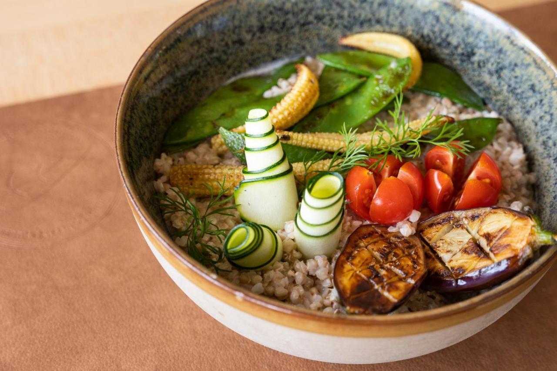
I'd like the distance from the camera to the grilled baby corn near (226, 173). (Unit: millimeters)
It's roughly 330 millimeters from the lens.
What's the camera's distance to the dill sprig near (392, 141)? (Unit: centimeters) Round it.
Close to 34 centimeters.
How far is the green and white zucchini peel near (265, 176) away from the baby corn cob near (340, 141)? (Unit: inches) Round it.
2 inches
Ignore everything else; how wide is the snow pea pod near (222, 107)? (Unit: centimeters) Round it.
It measures about 2 centimeters.
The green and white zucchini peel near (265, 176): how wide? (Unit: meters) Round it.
0.02 meters or so.
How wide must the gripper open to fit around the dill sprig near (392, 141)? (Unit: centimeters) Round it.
The dill sprig near (392, 141): about 3 centimeters.
